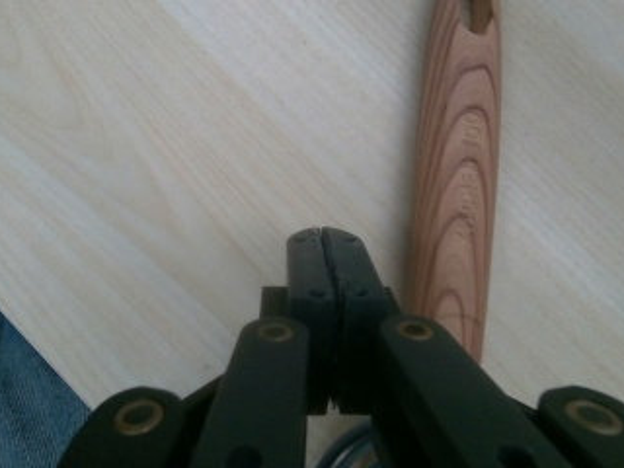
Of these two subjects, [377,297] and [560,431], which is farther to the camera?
[377,297]

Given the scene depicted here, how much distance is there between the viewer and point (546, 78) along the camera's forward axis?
0.132 metres

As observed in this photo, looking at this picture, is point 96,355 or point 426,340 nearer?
point 426,340

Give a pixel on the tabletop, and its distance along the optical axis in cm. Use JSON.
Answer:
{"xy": [112, 147], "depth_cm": 13.2}

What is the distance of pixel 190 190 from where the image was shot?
0.433 feet

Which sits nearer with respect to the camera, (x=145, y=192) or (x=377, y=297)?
(x=377, y=297)

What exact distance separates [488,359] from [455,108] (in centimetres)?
7.6

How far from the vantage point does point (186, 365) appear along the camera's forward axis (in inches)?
5.23

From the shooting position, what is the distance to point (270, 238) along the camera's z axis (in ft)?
0.435

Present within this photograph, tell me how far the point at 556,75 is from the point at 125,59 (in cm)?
13.3

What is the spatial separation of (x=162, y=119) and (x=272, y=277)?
2.40 inches

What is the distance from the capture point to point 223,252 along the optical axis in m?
0.133

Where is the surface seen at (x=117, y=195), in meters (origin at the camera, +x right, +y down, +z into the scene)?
(-0.062, -0.012, 0.132)

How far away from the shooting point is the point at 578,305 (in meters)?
0.133

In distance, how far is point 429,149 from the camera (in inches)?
4.98

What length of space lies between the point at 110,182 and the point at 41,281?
4.0cm

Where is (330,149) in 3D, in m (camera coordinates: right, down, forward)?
(0.005, -0.026, 0.132)

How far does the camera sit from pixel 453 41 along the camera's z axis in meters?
0.125

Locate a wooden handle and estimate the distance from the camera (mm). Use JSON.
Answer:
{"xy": [457, 186], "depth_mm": 124}
